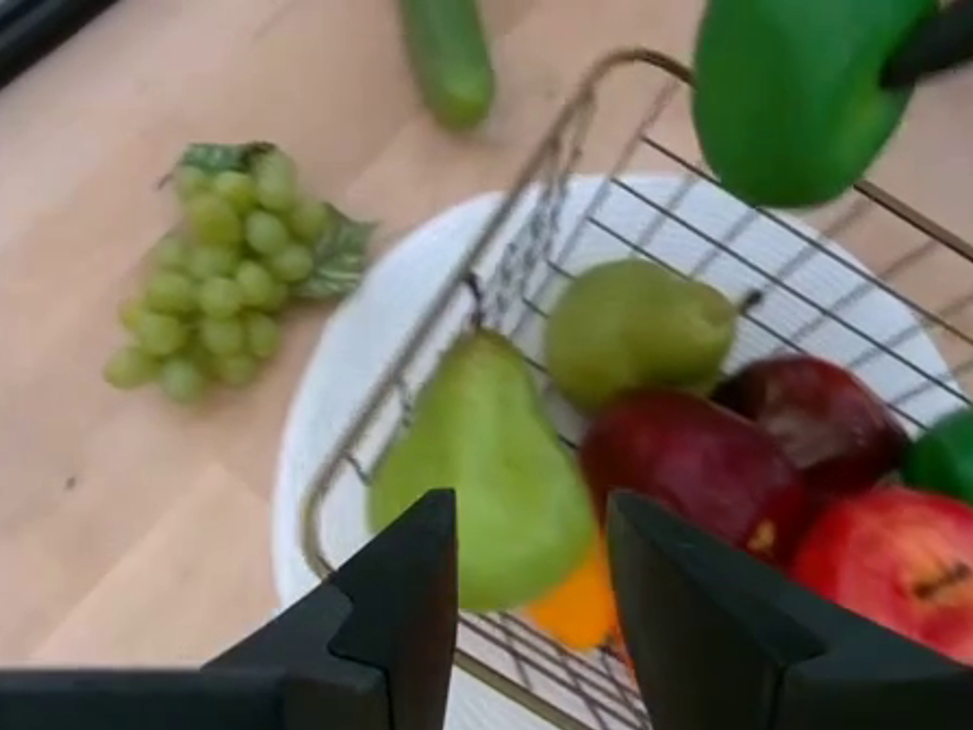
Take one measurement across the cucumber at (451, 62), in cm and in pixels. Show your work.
True span ≈ 4.3 cm
Opposite edges: (411, 70), (490, 55)
Apparent span = √((490 - 411)² + (70 - 55)²) = 80 px
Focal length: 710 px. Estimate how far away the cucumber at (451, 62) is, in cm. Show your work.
Distance from the camera = focal length · true span / apparent span = 710 · 4.3 / 80 = 38.2 cm
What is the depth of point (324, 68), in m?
0.37
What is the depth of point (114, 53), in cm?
35.8
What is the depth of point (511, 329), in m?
0.35
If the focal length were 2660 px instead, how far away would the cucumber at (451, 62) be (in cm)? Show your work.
Distance from the camera = focal length · true span / apparent span = 2660 · 4.3 / 80 = 143.0 cm
